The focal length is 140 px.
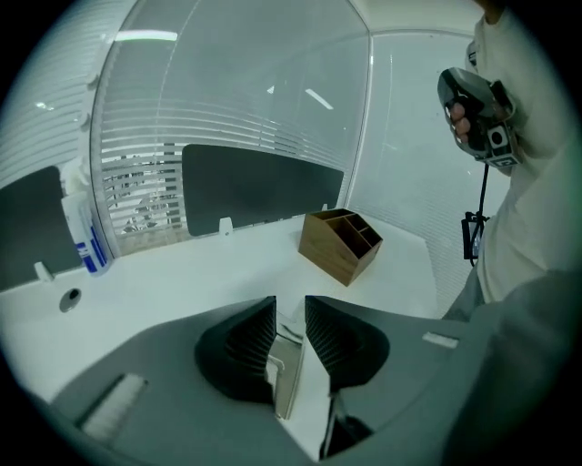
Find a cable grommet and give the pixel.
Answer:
[69,298]

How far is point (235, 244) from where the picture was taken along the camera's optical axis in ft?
1.169

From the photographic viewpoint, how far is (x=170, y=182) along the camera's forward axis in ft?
0.801

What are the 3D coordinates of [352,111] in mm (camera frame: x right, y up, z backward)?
(378, 740, -650)

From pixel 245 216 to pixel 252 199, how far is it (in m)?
0.057

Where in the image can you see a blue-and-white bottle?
(79,233)

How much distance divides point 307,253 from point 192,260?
27.8 cm

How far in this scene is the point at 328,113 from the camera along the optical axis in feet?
1.740

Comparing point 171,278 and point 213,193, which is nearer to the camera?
point 171,278

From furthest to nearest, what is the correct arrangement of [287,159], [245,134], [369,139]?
1. [369,139]
2. [287,159]
3. [245,134]

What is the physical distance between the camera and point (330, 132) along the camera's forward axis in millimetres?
597

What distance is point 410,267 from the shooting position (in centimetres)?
36.7

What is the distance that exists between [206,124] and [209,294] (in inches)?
14.70

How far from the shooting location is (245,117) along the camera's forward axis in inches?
12.17

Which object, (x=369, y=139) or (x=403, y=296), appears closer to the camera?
(x=403, y=296)

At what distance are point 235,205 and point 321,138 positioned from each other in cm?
51.0

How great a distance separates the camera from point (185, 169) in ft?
0.816

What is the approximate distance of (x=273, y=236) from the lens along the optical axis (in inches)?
16.86

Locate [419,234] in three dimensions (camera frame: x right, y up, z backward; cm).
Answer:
(81.6, -2.4, -68.5)
